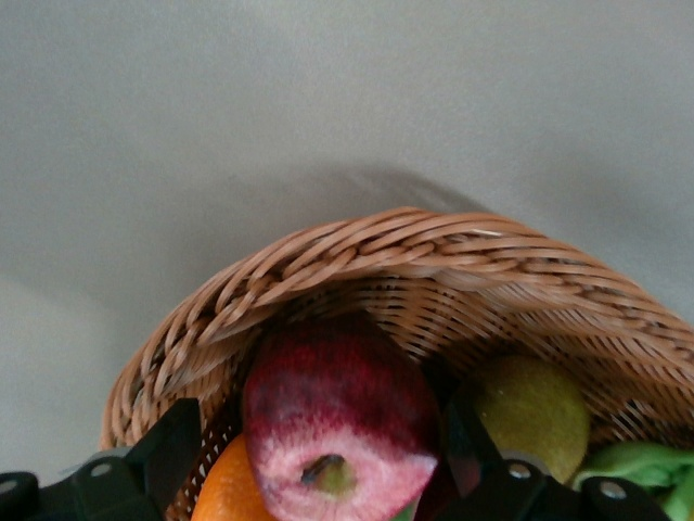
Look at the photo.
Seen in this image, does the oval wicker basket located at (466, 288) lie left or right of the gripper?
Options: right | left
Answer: right
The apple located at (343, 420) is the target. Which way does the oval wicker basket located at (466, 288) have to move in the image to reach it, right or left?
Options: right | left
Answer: left
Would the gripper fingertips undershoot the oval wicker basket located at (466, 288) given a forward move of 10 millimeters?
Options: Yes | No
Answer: Yes
